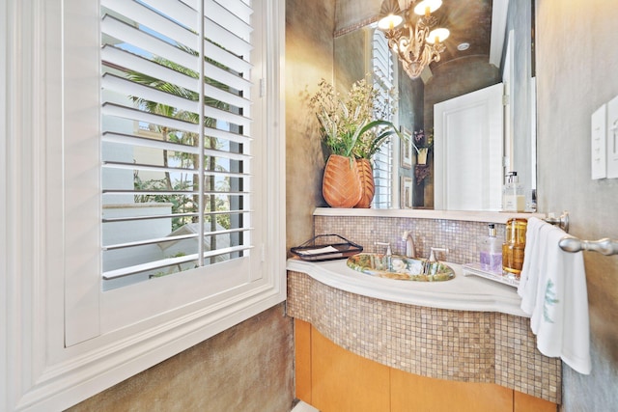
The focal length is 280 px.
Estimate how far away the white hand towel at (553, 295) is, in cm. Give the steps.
Edge pixels: (532, 217), (588, 374)
True size ≈ 29.0 cm
Apparent size = √((588 - 532)² + (374 - 217)²) = 167 px
Depth = focal length · true size / apparent size = 280 · 29.0 / 167 = 48.6 cm
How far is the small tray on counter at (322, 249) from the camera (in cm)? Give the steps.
Edge pixels: (291, 253), (360, 245)
True size ≈ 34.9 cm
Apparent size = √((360 - 291)² + (253 - 245)²) = 69 px
Depth = focal length · true size / apparent size = 280 · 34.9 / 69 = 141.6 cm
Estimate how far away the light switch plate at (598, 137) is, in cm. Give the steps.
Edge pixels: (598, 107), (598, 179)
True size ≈ 12.9 cm
Apparent size = 179 - 107 = 72 px
Depth = focal length · true size / apparent size = 280 · 12.9 / 72 = 50.2 cm
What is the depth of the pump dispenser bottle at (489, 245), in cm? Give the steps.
Edge pixels: (490, 223), (490, 271)
True size ≈ 17.2 cm
Apparent size = 271 - 223 = 48 px
Depth = focal length · true size / apparent size = 280 · 17.2 / 48 = 100.3 cm
